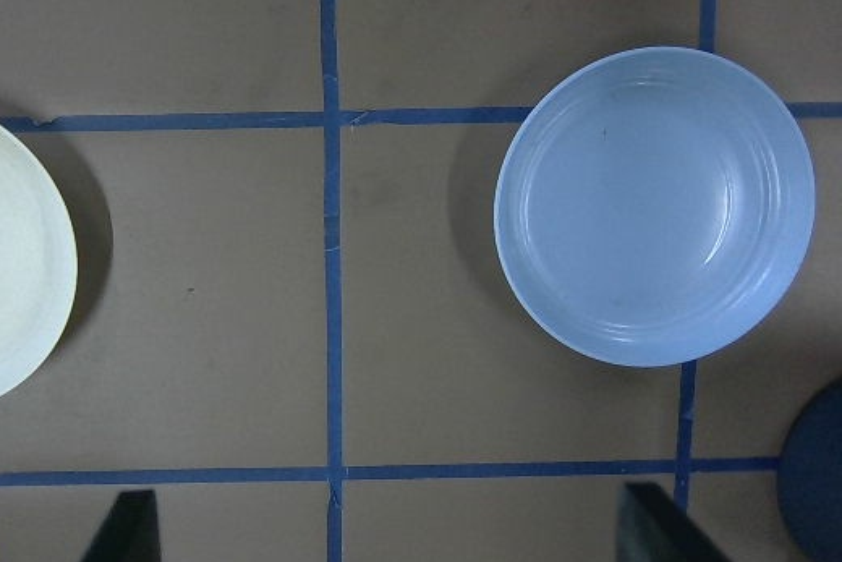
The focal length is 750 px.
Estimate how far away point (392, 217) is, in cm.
49.3
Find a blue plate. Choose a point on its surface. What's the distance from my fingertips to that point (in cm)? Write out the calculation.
Where the fingertips would meet: pixel (382, 502), depth ≈ 16.0 cm
Blue plate: pixel (653, 206), depth ≈ 48.8 cm
Ahead = object depth - fingertip depth = 48.8 - 16.0 = 32.8 cm
Right of the fingertips ≈ 19.9 cm
Down from the fingertips ≈ -7.4 cm
Straight-line distance = √(ahead² + right² + down²) = √(32.8² + 19.9² + (-7.4)²) = 39.1 cm
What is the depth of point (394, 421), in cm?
51.1
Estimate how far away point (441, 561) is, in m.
0.53
